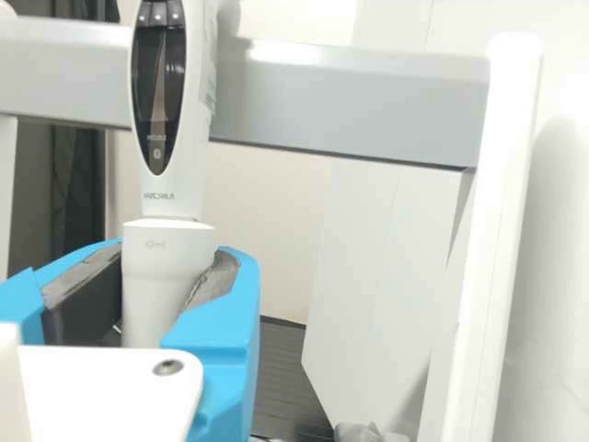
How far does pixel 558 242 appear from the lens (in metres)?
0.197

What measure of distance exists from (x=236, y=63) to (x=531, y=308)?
0.193 metres

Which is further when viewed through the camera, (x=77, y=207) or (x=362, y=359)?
(x=77, y=207)

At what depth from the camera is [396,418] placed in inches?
11.98

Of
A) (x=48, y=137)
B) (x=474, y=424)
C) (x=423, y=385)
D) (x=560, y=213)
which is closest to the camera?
(x=474, y=424)

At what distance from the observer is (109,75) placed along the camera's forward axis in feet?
0.668

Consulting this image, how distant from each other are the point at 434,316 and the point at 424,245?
1.93 inches

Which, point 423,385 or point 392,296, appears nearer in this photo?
point 423,385

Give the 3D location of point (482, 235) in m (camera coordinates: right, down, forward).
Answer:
(0.079, 0.006, 0.173)

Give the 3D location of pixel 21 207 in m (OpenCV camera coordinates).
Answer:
(-0.646, -0.030, 0.949)

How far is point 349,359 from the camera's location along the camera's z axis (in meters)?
0.389

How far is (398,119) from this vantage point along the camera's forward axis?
0.604 feet

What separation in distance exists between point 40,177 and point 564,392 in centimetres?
109.3

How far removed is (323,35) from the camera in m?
0.877

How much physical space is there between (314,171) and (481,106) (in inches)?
31.79

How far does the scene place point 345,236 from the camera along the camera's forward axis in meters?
0.421

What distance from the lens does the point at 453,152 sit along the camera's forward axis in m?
0.181

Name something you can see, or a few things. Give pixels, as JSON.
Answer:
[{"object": "white bracket", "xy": [111, 391]}]
